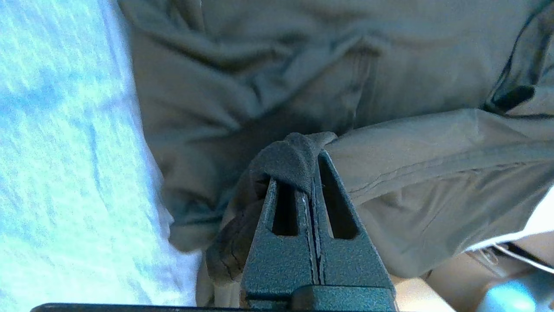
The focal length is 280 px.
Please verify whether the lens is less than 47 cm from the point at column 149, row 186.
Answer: Yep.
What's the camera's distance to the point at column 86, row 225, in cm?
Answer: 18.1 cm or so.
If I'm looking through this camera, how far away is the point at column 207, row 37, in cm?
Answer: Depth: 16.2 cm.
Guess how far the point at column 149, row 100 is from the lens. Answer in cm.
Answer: That's 16.4 cm.
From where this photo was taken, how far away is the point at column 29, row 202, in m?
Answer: Estimated at 0.164 m.
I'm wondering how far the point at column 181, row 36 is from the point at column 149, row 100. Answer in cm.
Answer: Estimated: 4.1 cm.
